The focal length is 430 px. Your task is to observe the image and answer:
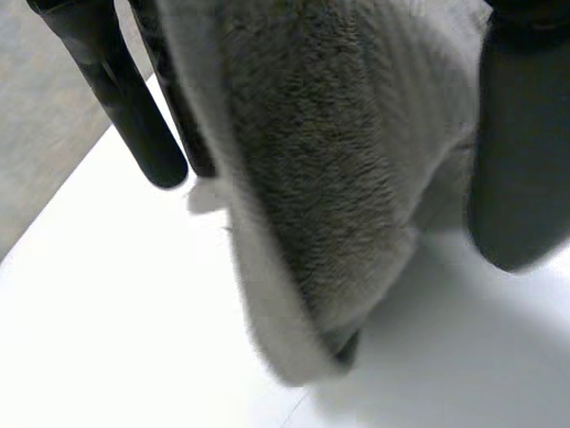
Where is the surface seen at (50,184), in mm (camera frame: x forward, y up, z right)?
(610, 40, -324)

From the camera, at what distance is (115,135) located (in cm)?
58.7

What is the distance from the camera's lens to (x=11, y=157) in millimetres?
576

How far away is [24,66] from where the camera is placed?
21.67 inches

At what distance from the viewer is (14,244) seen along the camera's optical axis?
609 mm

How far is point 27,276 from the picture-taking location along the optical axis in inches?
20.11

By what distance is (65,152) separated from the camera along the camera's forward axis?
60.7 cm

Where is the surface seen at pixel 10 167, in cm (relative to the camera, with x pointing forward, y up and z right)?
(57.9, 6.1, -35.9)

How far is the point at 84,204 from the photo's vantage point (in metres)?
0.511

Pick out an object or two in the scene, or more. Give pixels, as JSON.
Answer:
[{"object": "towel", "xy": [314, 167]}]

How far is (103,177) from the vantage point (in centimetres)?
52.0
